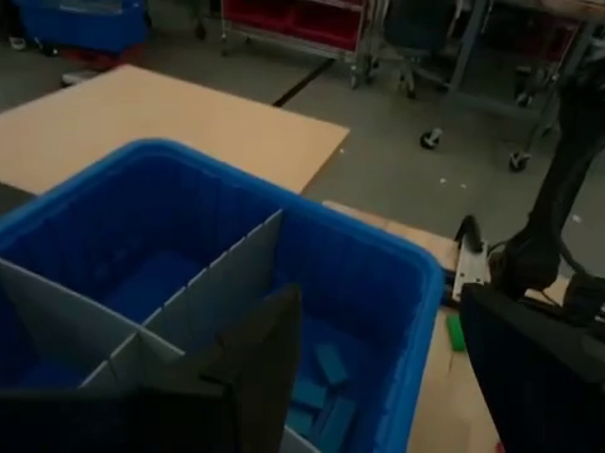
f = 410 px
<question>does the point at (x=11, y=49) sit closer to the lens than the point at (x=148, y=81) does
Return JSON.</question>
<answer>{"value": false}</answer>
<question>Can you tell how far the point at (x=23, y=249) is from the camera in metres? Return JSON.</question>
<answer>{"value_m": 0.45}</answer>
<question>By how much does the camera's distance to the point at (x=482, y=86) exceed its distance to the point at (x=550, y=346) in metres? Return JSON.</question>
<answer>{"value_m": 3.01}</answer>
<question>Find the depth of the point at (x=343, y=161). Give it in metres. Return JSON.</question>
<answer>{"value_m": 2.76}</answer>
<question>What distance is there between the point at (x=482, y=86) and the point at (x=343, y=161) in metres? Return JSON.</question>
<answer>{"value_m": 1.35}</answer>
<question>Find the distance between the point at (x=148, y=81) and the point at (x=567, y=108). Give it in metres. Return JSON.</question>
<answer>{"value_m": 1.17}</answer>
